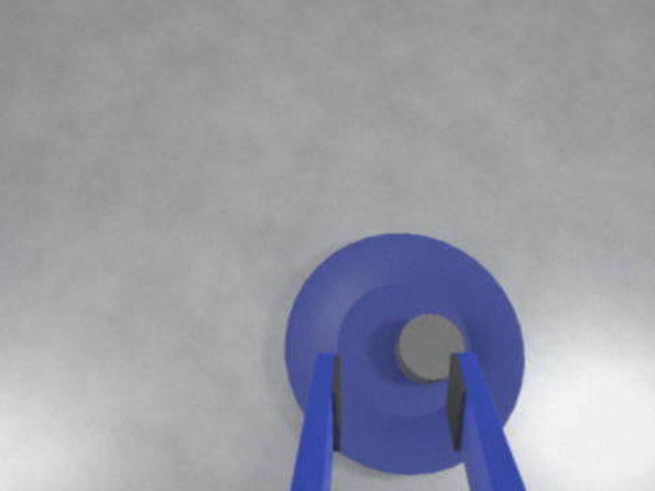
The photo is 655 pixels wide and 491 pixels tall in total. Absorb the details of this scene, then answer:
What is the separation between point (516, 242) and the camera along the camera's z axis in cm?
50.7

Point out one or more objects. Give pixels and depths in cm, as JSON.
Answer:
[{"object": "plate", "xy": [367, 329], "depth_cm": 46.4}, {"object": "cap", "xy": [427, 348], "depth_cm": 43.0}]

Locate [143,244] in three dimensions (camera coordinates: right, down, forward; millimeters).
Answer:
(-169, -1, 496)

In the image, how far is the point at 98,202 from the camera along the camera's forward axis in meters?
0.512

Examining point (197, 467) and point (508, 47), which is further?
point (508, 47)

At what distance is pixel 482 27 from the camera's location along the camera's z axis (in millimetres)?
621

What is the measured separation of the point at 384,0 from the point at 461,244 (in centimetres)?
33.3

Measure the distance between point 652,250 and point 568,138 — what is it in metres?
0.151

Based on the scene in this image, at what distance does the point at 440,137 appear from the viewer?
55.4 cm

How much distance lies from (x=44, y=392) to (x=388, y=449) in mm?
284

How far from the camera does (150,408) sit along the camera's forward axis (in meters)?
0.439

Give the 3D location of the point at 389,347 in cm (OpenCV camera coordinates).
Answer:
(5.6, 9.1, 45.8)

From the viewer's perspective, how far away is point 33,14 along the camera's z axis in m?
0.602

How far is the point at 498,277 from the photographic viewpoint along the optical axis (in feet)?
1.611

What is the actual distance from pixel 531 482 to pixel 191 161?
431 millimetres

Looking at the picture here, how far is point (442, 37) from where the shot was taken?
2.008ft
